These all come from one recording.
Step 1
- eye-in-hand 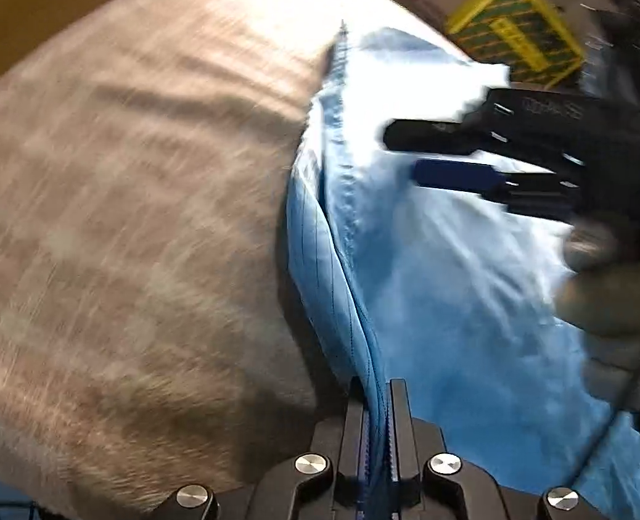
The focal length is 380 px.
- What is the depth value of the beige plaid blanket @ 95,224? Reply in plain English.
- Estimated at 136 millimeters.
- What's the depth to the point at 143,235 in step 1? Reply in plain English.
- Around 144 millimeters.
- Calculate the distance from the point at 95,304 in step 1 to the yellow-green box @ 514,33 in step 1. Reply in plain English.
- Roughly 1124 millimeters.
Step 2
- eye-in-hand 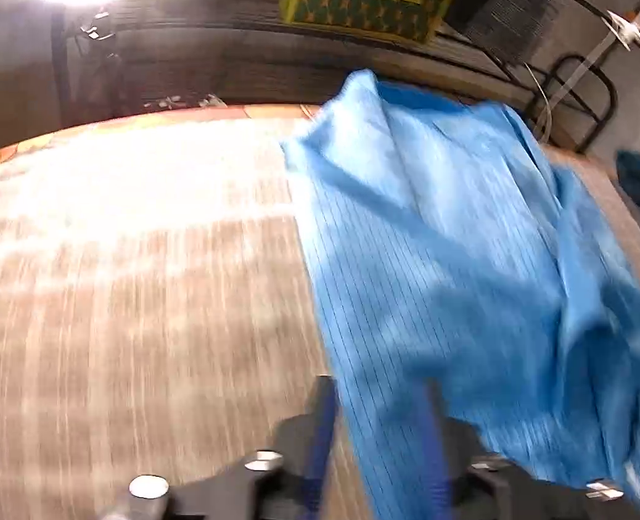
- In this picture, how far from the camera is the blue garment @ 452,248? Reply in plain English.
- Roughly 217 millimeters.
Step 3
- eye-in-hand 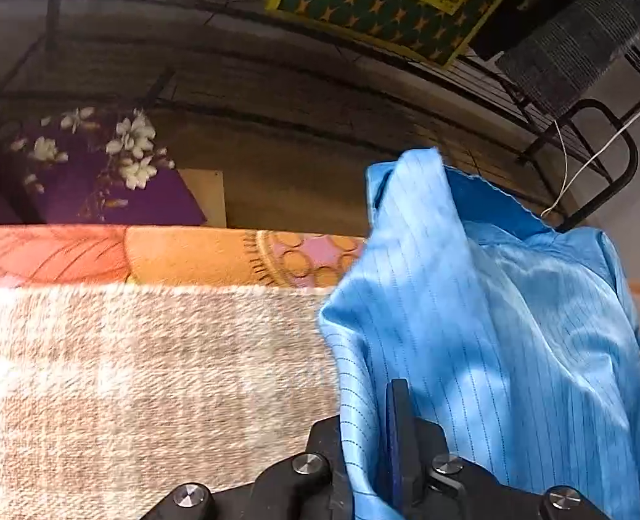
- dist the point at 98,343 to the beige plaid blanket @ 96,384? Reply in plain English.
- About 12 millimeters apart.
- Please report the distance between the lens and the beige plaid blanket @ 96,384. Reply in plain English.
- 92 millimeters, roughly.
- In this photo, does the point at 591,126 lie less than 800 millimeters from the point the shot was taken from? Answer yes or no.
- No.
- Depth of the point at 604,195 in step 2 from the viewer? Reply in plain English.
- The depth is 398 millimeters.
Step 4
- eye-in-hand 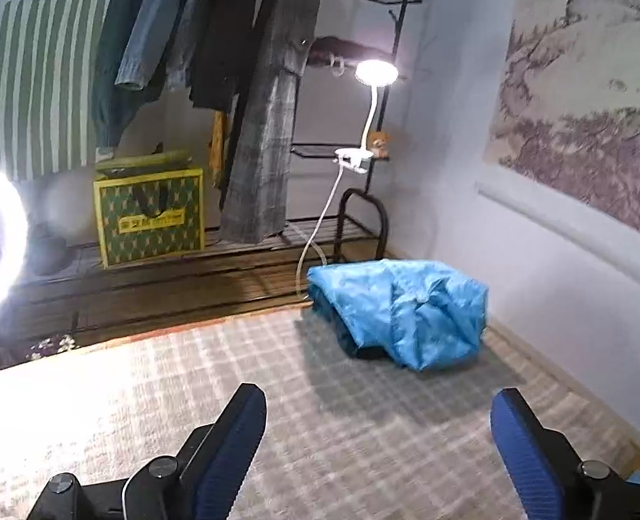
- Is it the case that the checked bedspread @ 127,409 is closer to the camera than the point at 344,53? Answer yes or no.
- Yes.
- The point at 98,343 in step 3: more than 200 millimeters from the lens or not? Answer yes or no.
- No.
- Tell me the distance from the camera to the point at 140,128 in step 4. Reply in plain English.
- Estimated at 1091 millimeters.
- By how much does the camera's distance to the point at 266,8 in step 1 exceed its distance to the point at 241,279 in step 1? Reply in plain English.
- The gap is 136 millimeters.
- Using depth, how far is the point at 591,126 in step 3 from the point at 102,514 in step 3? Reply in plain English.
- That's roughly 1628 millimeters.
